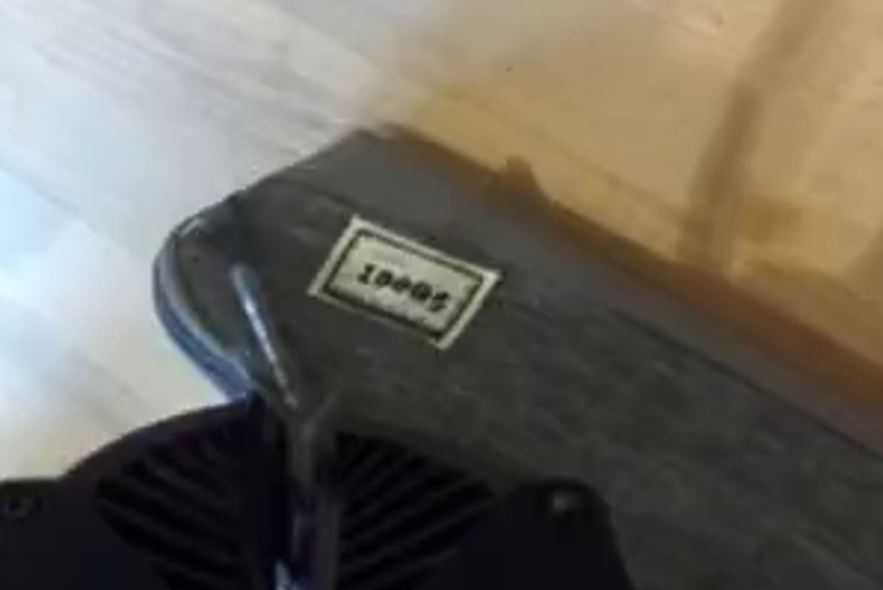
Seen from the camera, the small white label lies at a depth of 23.0 centimeters.
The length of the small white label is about 3.4 centimeters.
